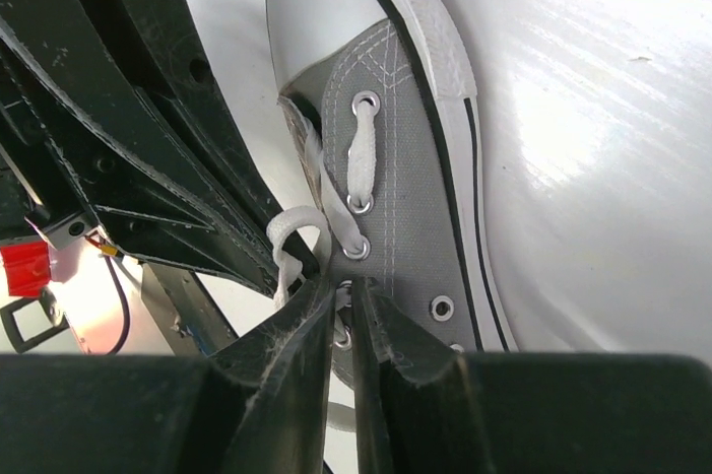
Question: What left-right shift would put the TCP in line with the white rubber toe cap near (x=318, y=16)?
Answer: About 0.9 centimeters to the left.

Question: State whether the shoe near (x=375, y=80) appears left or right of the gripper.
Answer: Right, no doubt.

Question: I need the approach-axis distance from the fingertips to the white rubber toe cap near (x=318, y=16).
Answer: 7.8 centimeters more.

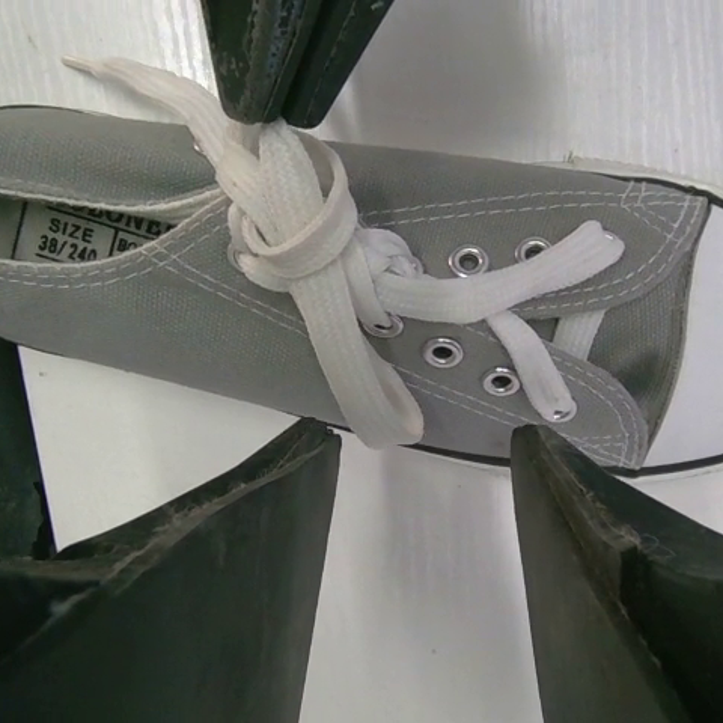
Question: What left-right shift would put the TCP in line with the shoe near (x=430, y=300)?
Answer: About 0.2 centimeters to the right.

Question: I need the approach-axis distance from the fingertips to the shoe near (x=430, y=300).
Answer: 1.6 centimeters more.

